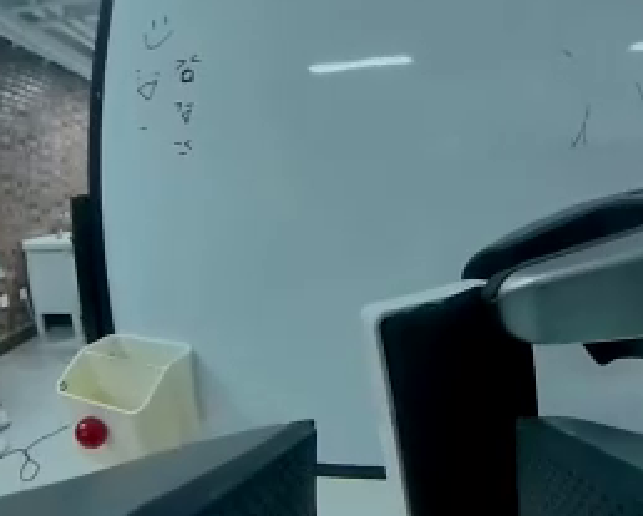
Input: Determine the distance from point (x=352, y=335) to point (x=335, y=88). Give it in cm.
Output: 24.3 cm
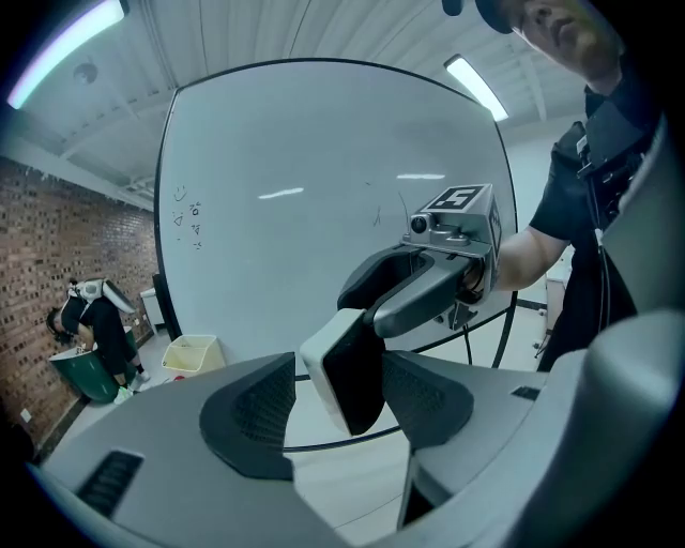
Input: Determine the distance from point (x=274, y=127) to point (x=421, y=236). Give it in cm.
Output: 38.1 cm
